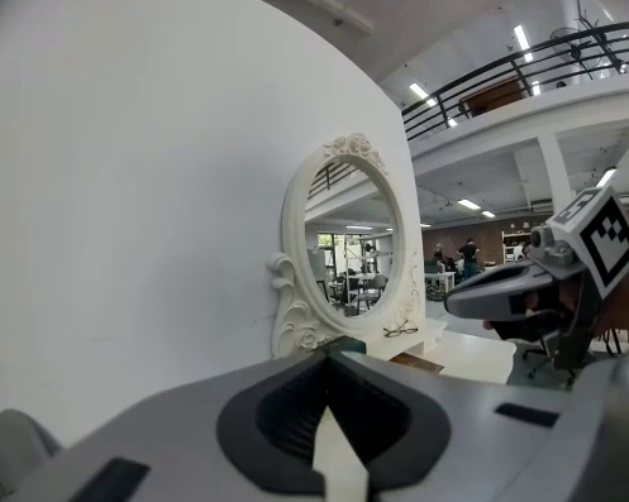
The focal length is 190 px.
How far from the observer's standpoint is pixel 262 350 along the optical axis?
1.556 ft

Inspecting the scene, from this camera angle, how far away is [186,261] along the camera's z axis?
39.8 centimetres

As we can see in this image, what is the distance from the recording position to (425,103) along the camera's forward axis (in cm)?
265.0

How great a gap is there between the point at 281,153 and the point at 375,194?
0.408 meters

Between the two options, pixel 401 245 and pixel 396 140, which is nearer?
pixel 401 245

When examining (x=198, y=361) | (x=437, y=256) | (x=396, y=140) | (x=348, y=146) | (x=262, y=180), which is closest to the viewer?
(x=198, y=361)

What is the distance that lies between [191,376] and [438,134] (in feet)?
11.861

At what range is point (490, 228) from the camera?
5209 millimetres

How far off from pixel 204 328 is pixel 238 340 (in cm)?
9.2

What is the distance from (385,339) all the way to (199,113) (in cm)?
94.1

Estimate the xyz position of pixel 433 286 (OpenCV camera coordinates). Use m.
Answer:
(3.730, 1.091, 5.318)

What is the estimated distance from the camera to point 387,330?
670 mm

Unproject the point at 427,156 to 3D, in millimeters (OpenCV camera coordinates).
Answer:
(1810, -1568, 2660)

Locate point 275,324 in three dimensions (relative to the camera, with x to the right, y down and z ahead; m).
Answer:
(-0.108, 0.199, 0.494)

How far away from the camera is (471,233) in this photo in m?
5.577

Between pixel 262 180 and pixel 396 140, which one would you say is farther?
pixel 396 140

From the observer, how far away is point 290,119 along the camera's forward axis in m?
0.552

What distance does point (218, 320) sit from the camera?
1.391 feet

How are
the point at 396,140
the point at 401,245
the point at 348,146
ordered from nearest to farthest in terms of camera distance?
the point at 348,146 → the point at 401,245 → the point at 396,140

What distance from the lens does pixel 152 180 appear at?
14.24 inches

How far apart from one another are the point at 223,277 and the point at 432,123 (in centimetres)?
388.6

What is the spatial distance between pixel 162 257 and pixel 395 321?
0.789m
